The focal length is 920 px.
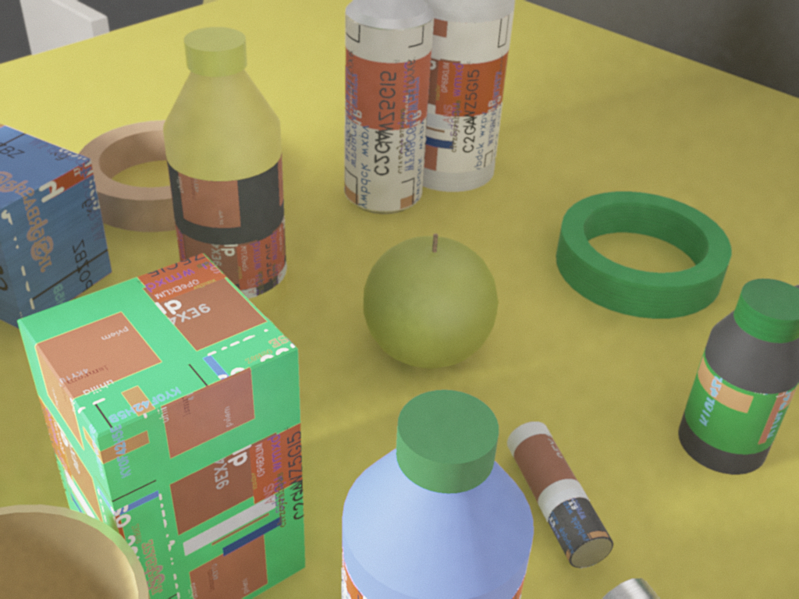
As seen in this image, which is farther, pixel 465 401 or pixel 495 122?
pixel 495 122

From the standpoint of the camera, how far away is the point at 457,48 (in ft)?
1.891

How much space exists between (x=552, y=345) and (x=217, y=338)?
0.817 ft

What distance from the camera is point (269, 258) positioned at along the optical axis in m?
0.508

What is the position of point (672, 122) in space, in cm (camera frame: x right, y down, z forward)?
(22.0, -14.3, 73.9)

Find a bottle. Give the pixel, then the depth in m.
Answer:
(228, 168), 0.461 m

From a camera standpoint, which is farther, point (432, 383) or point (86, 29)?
point (86, 29)

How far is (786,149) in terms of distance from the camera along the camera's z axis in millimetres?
711

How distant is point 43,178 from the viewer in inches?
19.03

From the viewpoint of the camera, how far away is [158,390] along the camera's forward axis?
0.975 ft

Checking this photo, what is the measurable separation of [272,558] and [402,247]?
0.175 metres

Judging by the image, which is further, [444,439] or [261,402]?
[261,402]

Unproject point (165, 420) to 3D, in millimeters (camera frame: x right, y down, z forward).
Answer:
(-75, 39, 295)

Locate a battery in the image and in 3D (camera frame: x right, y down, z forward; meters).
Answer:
[559, 495], at (0.071, 0.087, 0.407)

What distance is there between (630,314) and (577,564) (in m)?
0.187

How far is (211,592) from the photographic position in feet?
1.186

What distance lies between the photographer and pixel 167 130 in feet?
1.530

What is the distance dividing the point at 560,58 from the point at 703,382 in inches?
18.44

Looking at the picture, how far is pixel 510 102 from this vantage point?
0.753m
